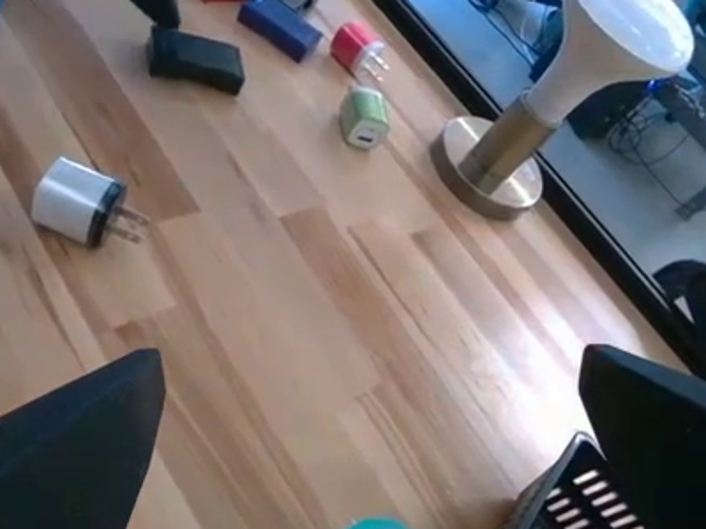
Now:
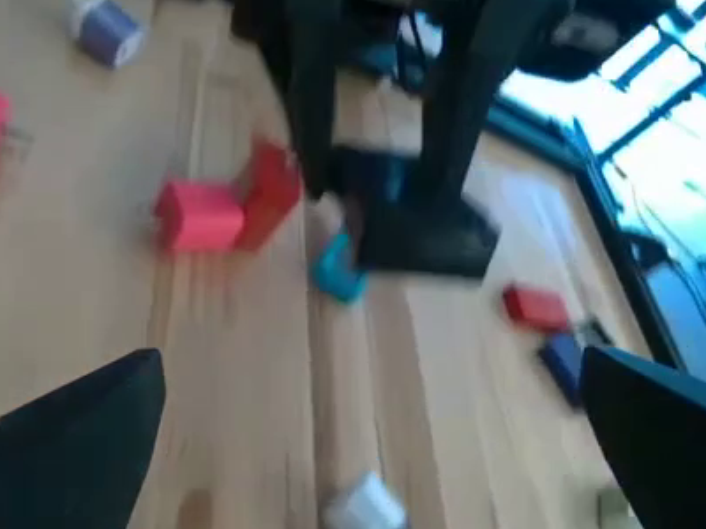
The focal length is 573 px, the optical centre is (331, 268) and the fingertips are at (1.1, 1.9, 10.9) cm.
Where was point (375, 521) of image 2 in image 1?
[75, 187]
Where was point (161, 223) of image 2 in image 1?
out of view
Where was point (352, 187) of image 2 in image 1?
out of view
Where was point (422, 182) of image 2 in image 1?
out of view
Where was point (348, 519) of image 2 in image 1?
[44, 197]
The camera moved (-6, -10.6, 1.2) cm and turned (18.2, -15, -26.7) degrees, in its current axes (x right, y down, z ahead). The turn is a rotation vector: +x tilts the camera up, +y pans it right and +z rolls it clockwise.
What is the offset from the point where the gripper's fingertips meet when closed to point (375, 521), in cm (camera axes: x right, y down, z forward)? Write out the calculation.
In image 1: (75, 187)
Lens distortion: small
With the camera's turn undone = (75, 187) rotated by (-18.2, 15, 26.7) degrees = (256, 299)
Parallax in y = 299 − 521 = -222 px
Pixels from centre = 299 − 268 = 31 px
Depth = (focal length × move down − pixels from centre × move ahead) / parallax = (573 × (-10.6) − 31 × 1.2) / (-222) = (-6073.8 − 37.2) / (-222) = -6111 / (-222) = 27.5 cm
Right of the camera = (x − centre x) × depth / focal length = (375 − 331) × 27.5 / 573 = 2.1 cm
Down from the camera = (y − centre y) × depth / focal length = (521 − 268) × 27.5 / 573 = 12.1 cm
From the fingertips = (right, down, depth) − fingertips = (2.1, 12.1, 27.5) − (1.1, 1.9, 10.9) = (1.0, 10.2, 16.6) cm
If I closed now, would that point be between the fingertips? no
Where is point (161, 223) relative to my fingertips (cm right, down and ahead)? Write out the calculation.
In image 1: out of view, so can't triangulate
Estimated depth ≈ 33.2 cm
Right of the camera = (x − centre x) × depth / focal length = (161 − 331) × 33.2 / 573 = -9.8 cm
Down from the camera = (y − centre y) × depth / focal length = (223 − 268) × 33.2 / 573 = -2.6 cm
From the fingertips = (right, down, depth) − fingertips = (-9.8, -2.6, 33.2) − (1.1, 1.9, 10.9) = (-10.9, -4.5, 22.3) cm
If I closed now, would that point be between the fingertips? no
